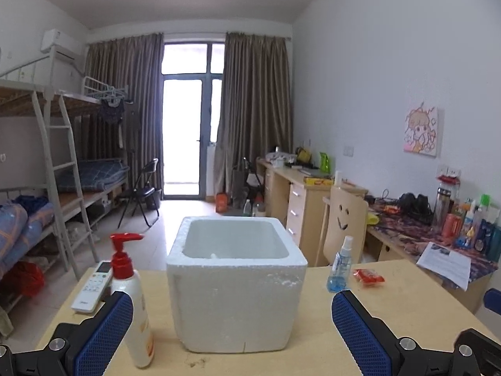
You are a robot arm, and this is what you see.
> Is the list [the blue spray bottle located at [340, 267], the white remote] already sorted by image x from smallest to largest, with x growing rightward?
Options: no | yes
no
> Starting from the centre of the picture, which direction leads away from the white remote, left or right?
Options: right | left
right
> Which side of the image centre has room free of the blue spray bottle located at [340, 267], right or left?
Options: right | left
left
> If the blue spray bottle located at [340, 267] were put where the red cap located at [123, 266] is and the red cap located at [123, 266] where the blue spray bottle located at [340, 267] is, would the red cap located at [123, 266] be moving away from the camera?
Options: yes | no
yes
